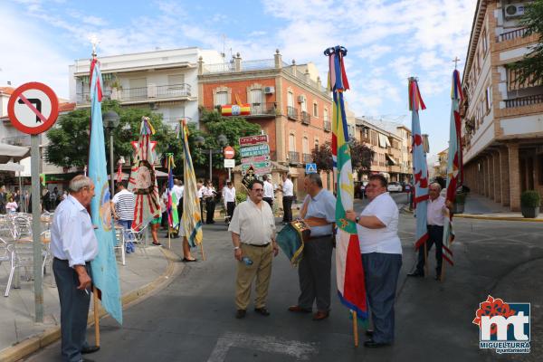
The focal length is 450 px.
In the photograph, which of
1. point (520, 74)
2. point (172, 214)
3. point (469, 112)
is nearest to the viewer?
point (520, 74)

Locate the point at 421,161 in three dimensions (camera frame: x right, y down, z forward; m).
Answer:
(2.91, -0.38, 8.84)

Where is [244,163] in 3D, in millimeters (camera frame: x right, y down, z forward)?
(-888, -587, 15125)

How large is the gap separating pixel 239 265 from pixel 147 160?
6690mm

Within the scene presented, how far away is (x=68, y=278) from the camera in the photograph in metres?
4.24

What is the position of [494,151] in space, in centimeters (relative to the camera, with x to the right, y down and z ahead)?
(1293, -170, 2634)

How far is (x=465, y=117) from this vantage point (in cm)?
4047

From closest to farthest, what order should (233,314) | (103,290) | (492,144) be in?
(103,290) < (233,314) < (492,144)

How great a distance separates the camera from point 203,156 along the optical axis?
35.9 meters

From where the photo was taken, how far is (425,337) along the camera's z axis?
4980 millimetres

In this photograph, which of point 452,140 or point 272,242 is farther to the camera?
point 452,140

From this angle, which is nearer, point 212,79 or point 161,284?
point 161,284

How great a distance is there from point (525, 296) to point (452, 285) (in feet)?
3.38

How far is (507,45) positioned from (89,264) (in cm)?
2170

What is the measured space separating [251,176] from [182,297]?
9978 mm

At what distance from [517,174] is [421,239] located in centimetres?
1558

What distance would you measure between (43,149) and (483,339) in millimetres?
43355

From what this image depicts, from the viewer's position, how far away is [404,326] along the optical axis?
17.6 feet

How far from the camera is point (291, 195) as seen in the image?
16.6 m

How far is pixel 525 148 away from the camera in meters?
24.3

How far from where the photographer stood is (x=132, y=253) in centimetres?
1082

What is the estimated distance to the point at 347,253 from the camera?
4.89 m

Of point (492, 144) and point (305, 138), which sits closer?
point (492, 144)
